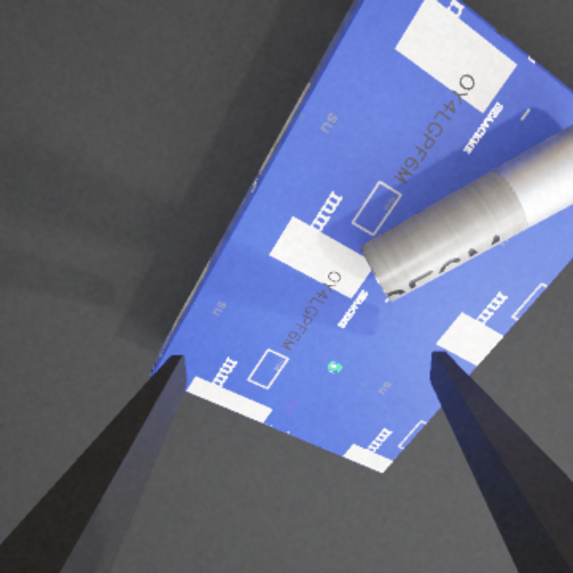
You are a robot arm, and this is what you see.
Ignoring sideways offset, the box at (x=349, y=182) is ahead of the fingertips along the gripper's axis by 1.2 cm.
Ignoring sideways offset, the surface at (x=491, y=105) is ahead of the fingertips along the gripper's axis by 1.2 cm.
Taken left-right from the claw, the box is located 1.2 cm right.
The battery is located 6.6 cm from the end effector's fingertips.
